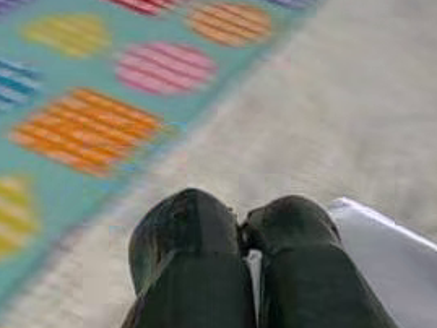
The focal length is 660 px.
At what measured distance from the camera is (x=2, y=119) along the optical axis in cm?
74.6

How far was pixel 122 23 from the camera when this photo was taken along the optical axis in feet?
3.099

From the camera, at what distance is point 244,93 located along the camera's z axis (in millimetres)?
845

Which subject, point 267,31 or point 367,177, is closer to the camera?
point 367,177

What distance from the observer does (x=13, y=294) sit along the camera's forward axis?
560mm

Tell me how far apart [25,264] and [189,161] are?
221 millimetres

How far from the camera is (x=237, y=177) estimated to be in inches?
28.20

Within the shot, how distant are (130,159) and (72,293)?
193mm

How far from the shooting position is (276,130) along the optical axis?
0.791 meters

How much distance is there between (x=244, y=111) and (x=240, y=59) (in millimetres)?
119

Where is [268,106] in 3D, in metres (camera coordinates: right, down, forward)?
(0.061, -0.070, 0.829)

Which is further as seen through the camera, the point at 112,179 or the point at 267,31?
the point at 267,31

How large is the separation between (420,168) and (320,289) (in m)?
0.731

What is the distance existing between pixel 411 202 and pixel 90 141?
0.357m

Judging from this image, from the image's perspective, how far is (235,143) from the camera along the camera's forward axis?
0.762 meters

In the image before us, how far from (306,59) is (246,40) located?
0.090 m

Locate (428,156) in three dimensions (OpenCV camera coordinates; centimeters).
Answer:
(24.4, -0.7, 78.7)

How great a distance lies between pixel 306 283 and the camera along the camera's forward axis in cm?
7.2

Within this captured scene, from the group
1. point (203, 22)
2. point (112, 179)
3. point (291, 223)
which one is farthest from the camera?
point (203, 22)

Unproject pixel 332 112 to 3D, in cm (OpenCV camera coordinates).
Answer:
(14.0, -6.2, 83.5)

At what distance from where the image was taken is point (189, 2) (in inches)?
39.89

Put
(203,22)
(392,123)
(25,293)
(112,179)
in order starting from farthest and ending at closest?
(203,22) → (392,123) → (112,179) → (25,293)
